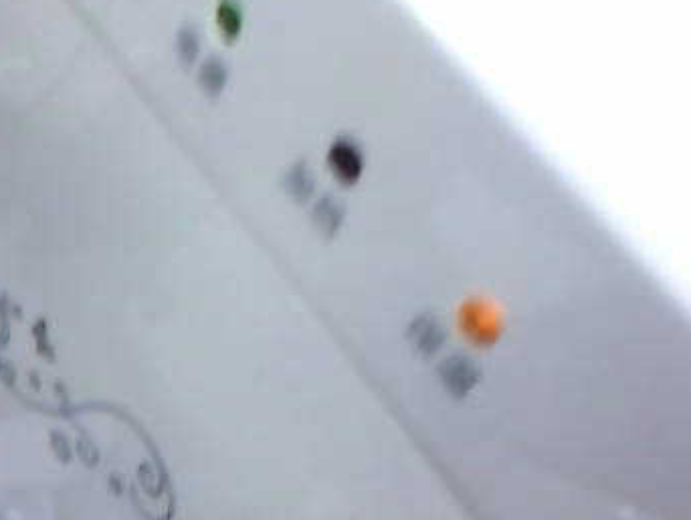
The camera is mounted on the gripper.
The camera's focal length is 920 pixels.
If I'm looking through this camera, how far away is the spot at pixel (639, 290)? The depth is 9 cm.
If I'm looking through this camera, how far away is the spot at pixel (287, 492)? The depth is 13 cm.
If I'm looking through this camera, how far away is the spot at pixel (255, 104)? The depth is 11 cm.
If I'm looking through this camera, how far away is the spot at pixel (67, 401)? The depth is 16 cm.
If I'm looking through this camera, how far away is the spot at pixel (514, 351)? The depth is 10 cm.
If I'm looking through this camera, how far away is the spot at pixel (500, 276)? The depth is 10 cm.
